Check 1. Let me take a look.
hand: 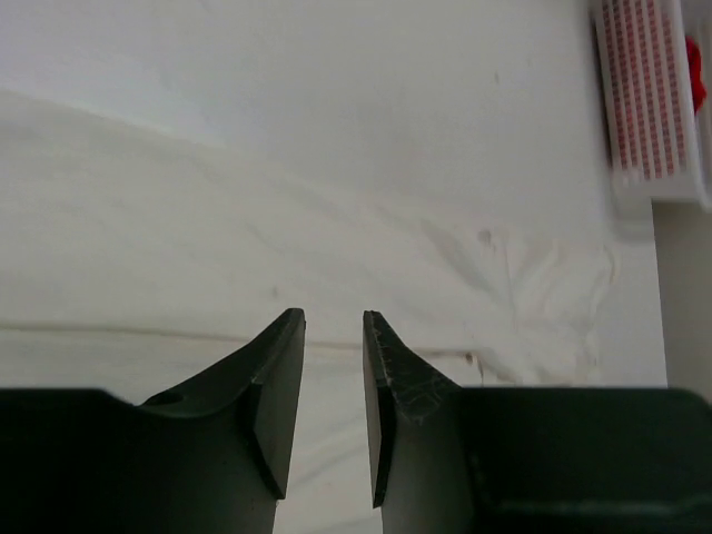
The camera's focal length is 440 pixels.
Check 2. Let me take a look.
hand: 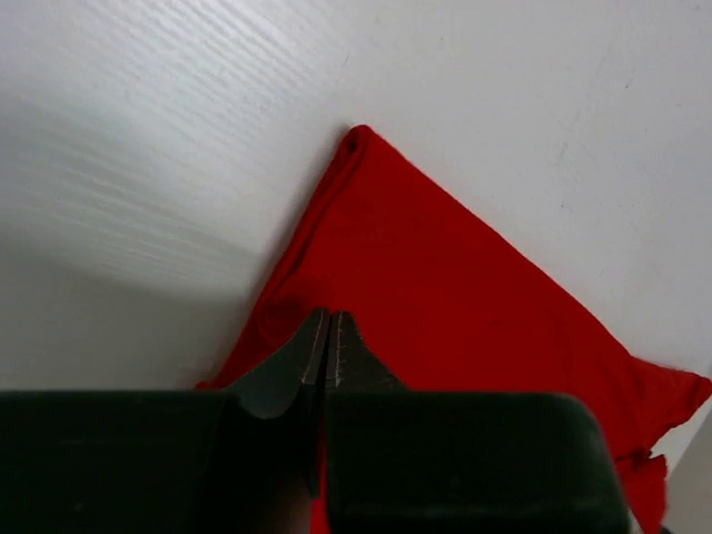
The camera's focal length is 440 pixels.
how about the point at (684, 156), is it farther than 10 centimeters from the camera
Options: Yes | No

Yes

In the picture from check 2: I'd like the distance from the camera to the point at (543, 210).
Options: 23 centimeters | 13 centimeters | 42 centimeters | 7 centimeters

23 centimeters

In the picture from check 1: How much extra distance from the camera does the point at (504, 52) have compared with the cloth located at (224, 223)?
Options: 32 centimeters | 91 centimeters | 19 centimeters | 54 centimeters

19 centimeters

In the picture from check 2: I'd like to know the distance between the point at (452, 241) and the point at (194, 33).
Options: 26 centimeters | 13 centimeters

13 centimeters

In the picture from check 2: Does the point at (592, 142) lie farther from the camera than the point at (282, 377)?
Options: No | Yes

Yes

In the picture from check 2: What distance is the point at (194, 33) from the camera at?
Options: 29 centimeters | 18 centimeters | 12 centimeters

12 centimeters

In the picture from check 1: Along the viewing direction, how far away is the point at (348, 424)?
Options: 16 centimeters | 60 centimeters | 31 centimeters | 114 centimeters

31 centimeters

